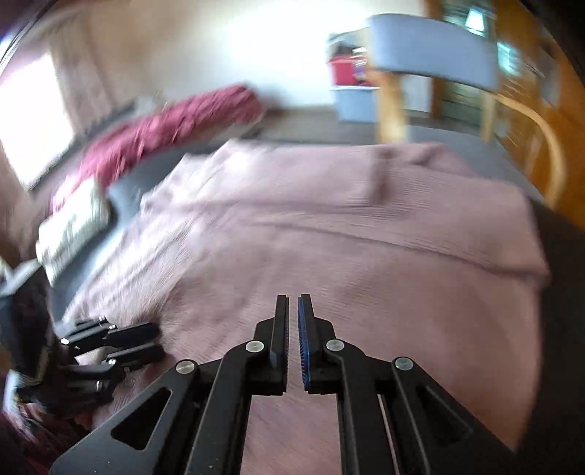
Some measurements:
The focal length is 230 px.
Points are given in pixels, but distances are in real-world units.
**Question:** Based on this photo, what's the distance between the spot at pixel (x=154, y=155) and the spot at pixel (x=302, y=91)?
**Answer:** 214.3 cm

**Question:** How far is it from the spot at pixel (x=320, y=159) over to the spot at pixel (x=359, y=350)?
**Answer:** 21.9 cm

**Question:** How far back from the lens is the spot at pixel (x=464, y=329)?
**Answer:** 11.6 cm

